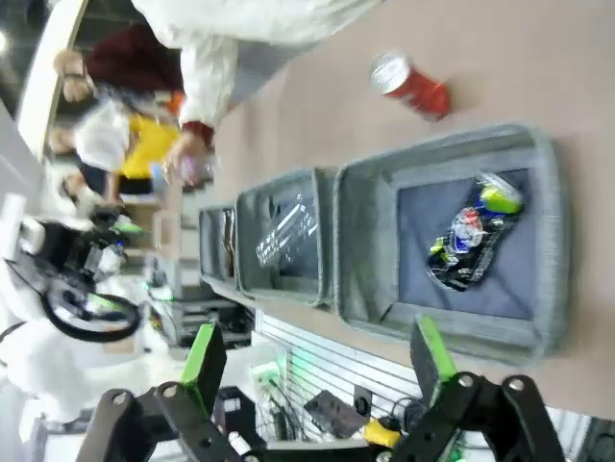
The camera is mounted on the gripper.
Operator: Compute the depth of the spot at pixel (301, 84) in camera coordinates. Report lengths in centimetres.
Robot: Estimated at 71.6 centimetres.
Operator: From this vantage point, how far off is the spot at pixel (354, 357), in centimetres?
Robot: Maybe 77.0 centimetres.
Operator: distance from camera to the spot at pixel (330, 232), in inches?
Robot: Estimated at 19.9 inches.
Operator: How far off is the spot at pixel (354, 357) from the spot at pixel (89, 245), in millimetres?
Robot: Roughly 607 millimetres in a straight line.
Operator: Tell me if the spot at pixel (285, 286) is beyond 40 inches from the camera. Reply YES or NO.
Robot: NO
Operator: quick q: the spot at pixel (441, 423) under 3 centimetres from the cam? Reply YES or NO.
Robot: NO
